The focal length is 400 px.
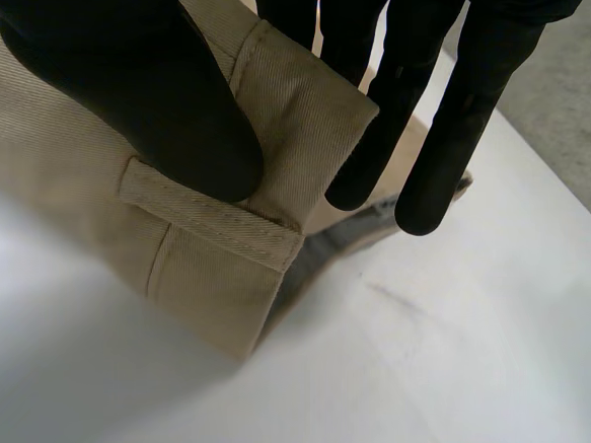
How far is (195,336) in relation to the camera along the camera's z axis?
0.156 m

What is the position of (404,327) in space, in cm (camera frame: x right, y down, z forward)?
(6.1, 6.0, 22.4)

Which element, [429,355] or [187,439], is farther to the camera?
[429,355]

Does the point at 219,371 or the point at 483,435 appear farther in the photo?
the point at 483,435

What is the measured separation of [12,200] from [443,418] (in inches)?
8.62

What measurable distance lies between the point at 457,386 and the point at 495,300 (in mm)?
95

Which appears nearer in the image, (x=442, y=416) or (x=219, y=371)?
(x=219, y=371)

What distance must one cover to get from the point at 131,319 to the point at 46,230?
47 millimetres

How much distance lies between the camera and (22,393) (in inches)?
4.78

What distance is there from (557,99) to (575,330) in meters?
0.397

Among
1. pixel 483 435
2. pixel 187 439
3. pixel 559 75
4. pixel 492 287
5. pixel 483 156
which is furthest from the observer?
pixel 559 75

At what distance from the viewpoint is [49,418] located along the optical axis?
0.398ft

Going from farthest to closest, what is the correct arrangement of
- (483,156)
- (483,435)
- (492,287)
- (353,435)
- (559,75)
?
(559,75)
(483,156)
(492,287)
(483,435)
(353,435)

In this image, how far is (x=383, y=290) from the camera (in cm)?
23.2

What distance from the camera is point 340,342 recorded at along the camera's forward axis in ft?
0.633

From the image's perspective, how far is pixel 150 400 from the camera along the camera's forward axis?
5.40 inches

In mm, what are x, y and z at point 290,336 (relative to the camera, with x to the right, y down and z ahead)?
(-2, 51, 179)

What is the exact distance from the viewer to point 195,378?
14.8 centimetres

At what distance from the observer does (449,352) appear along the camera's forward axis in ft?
0.762

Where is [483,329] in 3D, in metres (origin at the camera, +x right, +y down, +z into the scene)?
(0.123, 0.071, 0.262)

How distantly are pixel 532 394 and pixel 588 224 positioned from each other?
37.4 centimetres

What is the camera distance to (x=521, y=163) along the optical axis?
1.660 ft

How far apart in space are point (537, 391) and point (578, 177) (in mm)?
453
